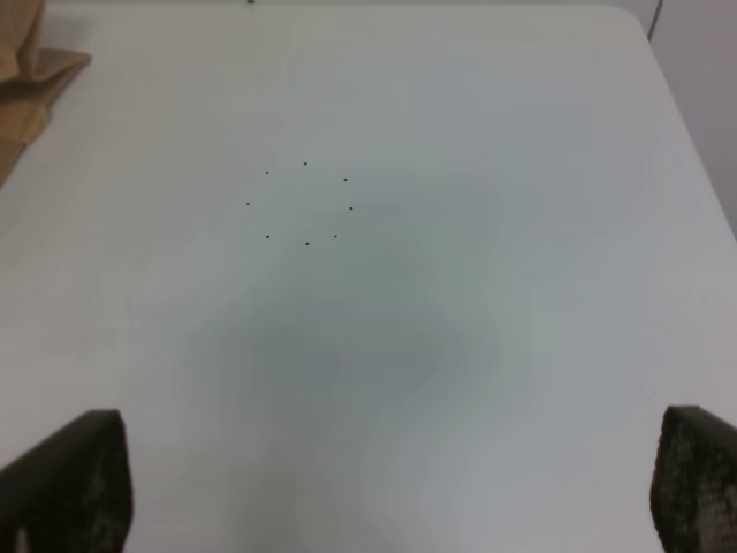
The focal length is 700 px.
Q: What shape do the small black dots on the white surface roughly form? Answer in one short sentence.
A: The dots roughly form a ring.
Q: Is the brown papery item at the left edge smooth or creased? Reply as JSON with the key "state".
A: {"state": "creased"}
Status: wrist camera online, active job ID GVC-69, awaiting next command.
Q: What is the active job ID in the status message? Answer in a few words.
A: GVC-69
Q: distance camera the spot at x=495, y=224
[cm] Return JSON.
A: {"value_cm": 52.0}
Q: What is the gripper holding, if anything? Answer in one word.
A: Nothing
